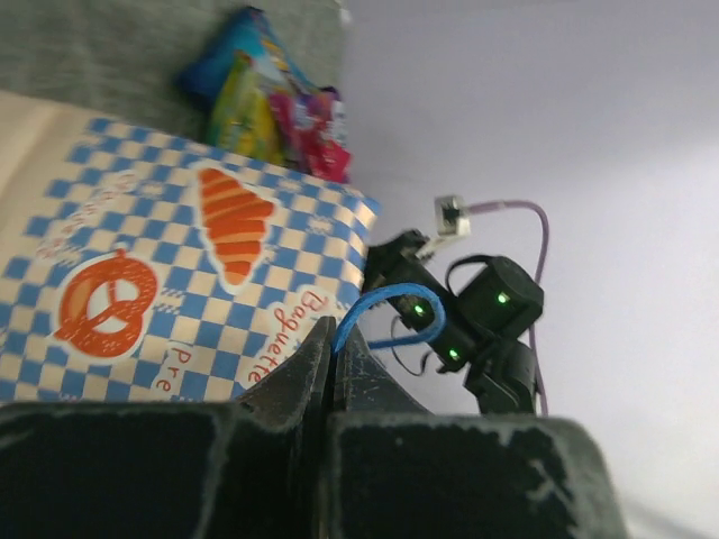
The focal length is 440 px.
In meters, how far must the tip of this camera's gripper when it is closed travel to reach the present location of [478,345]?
0.333

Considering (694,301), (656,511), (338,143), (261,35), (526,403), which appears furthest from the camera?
(656,511)

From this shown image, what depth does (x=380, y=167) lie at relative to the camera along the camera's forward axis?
2.896 feet

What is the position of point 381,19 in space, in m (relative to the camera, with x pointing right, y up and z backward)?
(0.045, 0.494, -0.851)

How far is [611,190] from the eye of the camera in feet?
2.405

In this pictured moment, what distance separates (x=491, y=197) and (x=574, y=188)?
0.457 ft

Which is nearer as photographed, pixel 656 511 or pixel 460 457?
pixel 460 457

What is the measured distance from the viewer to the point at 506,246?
0.811m

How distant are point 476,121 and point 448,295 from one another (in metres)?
0.467

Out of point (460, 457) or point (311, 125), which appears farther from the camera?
point (311, 125)

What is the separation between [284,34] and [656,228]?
2.212ft

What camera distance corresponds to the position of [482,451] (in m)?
0.033

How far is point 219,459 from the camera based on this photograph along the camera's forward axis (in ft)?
0.112

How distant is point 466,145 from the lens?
0.814 m

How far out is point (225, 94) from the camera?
0.474 meters

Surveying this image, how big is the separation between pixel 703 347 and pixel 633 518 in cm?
36.8

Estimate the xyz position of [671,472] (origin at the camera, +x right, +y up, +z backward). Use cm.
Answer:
(57.0, -36.4, -79.3)

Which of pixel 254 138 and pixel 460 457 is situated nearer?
pixel 460 457

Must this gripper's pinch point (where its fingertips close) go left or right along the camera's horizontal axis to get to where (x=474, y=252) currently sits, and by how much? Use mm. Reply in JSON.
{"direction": "right", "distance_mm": 219}

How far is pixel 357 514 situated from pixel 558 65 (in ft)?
2.860

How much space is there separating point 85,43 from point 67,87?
0.046m

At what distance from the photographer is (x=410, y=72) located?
840 mm

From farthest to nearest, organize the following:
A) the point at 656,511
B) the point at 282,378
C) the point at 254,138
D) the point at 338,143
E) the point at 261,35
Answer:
1. the point at 656,511
2. the point at 338,143
3. the point at 261,35
4. the point at 254,138
5. the point at 282,378

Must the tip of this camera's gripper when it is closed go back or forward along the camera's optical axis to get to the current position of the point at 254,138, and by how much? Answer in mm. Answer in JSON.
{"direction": "forward", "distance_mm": 339}

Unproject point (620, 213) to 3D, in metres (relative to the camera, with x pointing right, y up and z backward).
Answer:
(0.441, 0.099, -0.733)

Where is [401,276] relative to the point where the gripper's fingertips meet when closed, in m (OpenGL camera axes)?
(0.044, 0.015, -0.316)

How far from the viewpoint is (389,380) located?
92 millimetres
